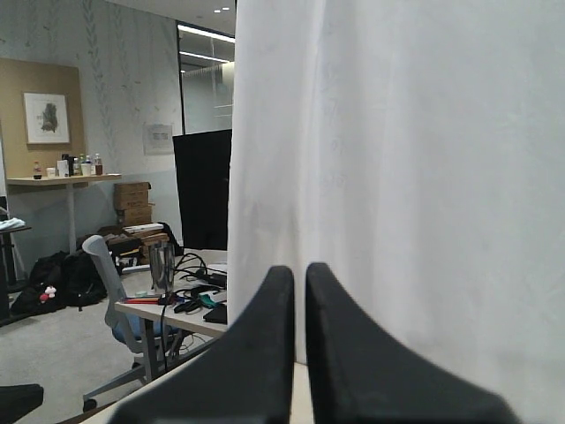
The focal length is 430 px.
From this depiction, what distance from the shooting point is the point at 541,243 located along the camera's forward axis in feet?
2.230

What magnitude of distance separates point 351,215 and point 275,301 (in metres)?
0.777

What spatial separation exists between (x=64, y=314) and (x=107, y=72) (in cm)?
256.3

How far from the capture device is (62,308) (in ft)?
11.475

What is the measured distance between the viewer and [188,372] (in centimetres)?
6.7

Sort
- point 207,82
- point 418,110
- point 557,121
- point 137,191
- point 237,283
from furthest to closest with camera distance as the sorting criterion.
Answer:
point 207,82, point 137,191, point 237,283, point 418,110, point 557,121

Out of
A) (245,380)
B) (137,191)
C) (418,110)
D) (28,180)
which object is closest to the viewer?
(245,380)

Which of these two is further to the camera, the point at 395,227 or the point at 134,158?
the point at 134,158

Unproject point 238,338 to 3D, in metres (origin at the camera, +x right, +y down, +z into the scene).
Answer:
(-0.008, 0.026, 0.079)

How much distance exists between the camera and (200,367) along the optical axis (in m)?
0.069

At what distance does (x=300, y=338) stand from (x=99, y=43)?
14.874 feet

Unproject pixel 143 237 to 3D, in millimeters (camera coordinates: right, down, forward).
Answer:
(-1418, 440, 4477)

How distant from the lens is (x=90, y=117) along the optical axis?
4.503 m

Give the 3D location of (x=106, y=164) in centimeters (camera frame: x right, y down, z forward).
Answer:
(-184.8, -31.1, 461.2)

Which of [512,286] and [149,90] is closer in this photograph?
[512,286]

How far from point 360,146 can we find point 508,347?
425 mm

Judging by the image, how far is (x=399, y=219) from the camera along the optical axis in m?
0.803

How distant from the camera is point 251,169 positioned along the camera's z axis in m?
0.958

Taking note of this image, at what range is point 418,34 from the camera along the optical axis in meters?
0.743

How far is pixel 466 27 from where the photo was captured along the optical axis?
2.300 ft

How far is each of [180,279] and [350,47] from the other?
1.064 metres

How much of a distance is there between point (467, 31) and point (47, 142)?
14.129 ft

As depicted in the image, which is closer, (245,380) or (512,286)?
(245,380)
